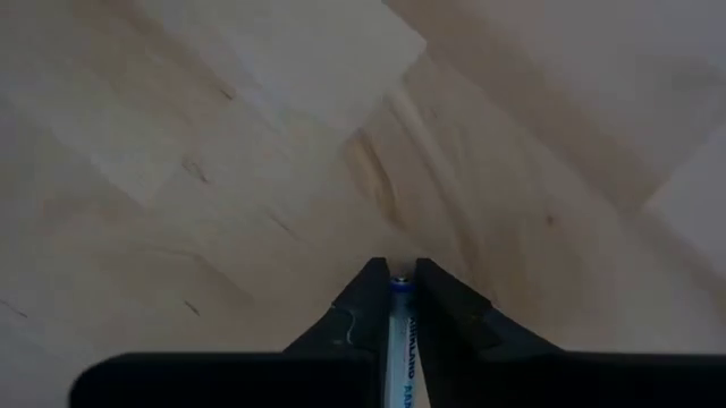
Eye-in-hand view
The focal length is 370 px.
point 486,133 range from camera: 104 millimeters
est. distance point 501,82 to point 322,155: 54 millimeters
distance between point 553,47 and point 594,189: 42 millimeters
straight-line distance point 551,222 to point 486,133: 32 millimeters
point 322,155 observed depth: 107 millimeters
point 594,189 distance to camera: 105 millimeters
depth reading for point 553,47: 101 millimeters
